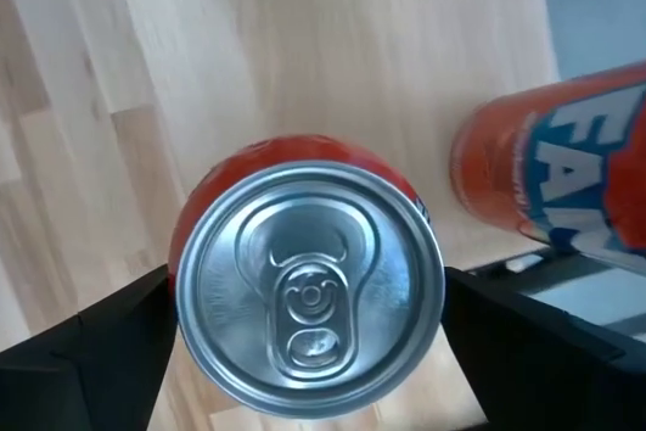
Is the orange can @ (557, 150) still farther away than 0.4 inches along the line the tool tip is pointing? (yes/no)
yes
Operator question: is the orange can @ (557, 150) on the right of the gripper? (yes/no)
yes
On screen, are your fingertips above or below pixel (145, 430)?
above
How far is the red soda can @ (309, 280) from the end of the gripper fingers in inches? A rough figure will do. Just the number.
1
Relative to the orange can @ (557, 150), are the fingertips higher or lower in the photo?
lower
